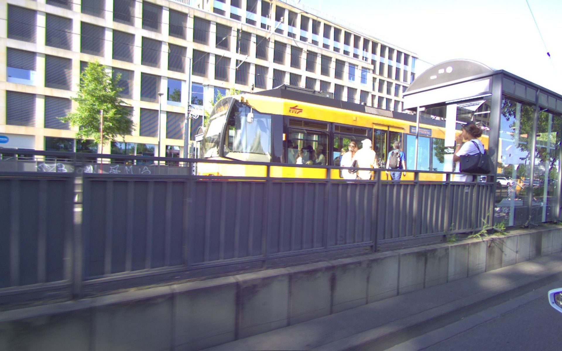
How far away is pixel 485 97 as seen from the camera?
4.93 metres

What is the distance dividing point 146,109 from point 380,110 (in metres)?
28.9

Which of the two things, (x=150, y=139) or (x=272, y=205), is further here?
(x=150, y=139)

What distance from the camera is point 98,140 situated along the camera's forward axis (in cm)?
2984

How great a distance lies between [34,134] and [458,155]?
3465 cm

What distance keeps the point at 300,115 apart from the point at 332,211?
18.7ft

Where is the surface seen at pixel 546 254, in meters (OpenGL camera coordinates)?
(4.84, -1.36, -5.30)

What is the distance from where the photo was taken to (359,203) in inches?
126

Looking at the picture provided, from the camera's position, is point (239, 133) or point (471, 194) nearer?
point (471, 194)

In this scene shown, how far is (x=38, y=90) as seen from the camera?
88.7 feet

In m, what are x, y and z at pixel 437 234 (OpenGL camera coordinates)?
(2.23, -0.80, -4.17)

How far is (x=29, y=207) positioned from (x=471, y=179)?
16.7ft

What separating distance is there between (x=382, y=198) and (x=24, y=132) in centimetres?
3470

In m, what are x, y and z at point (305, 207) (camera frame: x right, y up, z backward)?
(0.22, -0.29, -2.88)

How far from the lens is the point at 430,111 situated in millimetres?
6762

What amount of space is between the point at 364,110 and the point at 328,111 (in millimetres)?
1803

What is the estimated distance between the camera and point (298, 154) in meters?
9.38

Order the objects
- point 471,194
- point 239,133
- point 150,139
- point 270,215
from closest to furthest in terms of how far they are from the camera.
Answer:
point 270,215 < point 471,194 < point 239,133 < point 150,139

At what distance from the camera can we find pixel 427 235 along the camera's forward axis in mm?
4100

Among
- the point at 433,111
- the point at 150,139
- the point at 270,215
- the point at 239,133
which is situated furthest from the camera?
the point at 150,139

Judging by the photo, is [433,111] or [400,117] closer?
[433,111]

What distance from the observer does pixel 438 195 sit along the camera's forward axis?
157 inches

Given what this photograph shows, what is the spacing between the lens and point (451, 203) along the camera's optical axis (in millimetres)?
4182
